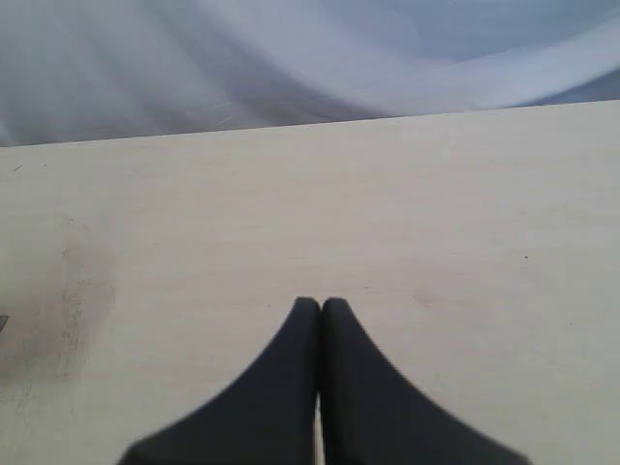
1. Would point x=275, y=141 be farther from the viewpoint than point x=532, y=277? Yes or no?
yes
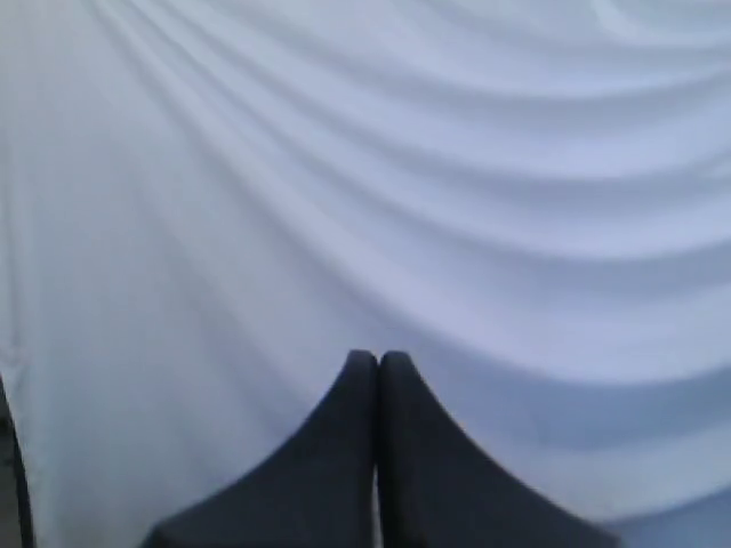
2. Would point x=334, y=417 be farther from the viewpoint than point x=330, y=500? Yes or no?
yes
